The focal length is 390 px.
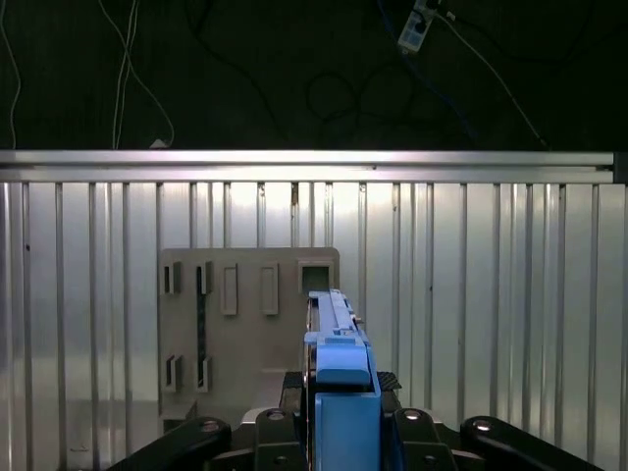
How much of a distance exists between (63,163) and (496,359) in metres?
0.568

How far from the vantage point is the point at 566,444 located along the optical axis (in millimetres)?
466

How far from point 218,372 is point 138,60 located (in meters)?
1.225

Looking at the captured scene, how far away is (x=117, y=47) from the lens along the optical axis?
1.294 meters

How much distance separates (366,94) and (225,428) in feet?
4.311

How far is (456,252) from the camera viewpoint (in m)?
0.464

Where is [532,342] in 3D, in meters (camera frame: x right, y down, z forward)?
(0.266, 0.124, 0.465)

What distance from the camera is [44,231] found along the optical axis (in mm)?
457

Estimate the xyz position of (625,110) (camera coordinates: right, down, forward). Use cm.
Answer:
(105.3, -43.4, 129.2)

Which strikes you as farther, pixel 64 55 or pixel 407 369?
pixel 64 55

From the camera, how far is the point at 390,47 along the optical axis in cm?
128.3

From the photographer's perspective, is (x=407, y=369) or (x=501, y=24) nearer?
(x=407, y=369)

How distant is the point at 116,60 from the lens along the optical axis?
1295mm

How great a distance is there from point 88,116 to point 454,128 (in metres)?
1.227

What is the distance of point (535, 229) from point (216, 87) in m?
1.132

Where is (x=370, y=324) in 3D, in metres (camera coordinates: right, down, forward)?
(0.070, 0.100, 0.462)

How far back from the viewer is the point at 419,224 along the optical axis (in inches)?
18.19

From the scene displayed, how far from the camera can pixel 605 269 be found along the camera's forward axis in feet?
1.518

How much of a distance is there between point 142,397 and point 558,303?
0.512 metres

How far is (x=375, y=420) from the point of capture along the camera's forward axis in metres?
0.123
